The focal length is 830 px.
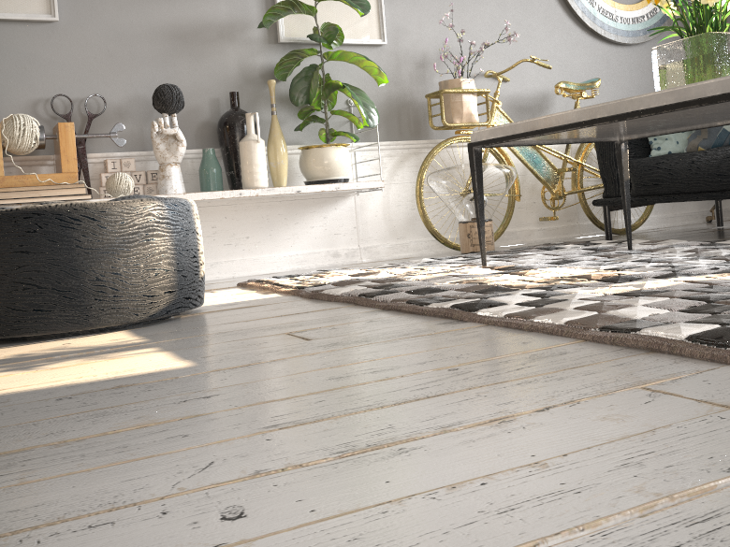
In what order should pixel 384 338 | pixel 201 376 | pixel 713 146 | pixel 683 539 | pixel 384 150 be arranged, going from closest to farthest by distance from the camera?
pixel 683 539 → pixel 201 376 → pixel 384 338 → pixel 713 146 → pixel 384 150

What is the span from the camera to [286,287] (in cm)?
290

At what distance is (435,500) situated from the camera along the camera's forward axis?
29.2 inches

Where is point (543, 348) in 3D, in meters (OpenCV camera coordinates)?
(0.30, 0.13, 1.41)

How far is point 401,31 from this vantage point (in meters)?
4.20

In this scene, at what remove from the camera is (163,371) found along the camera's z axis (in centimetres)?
153

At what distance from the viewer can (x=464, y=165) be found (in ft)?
12.6

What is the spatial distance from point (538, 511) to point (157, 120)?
10.1 ft

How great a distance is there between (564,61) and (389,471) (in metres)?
4.24

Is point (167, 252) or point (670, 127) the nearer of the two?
point (167, 252)

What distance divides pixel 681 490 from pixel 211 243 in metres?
3.27

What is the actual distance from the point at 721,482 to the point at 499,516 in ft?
0.65

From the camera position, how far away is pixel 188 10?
12.2ft

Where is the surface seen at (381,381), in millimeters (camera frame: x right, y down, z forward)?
(25, 162, 1275)

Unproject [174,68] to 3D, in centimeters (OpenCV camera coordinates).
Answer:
(-86, -93, 371)

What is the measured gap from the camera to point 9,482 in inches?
36.6

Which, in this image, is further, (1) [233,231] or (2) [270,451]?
(1) [233,231]

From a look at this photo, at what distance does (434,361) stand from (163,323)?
3.67 feet

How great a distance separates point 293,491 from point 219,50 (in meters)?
3.29

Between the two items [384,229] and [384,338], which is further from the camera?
[384,229]

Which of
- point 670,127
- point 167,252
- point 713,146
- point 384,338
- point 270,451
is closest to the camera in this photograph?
point 270,451

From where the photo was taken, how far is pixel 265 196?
3.77 metres

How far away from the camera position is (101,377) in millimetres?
1530
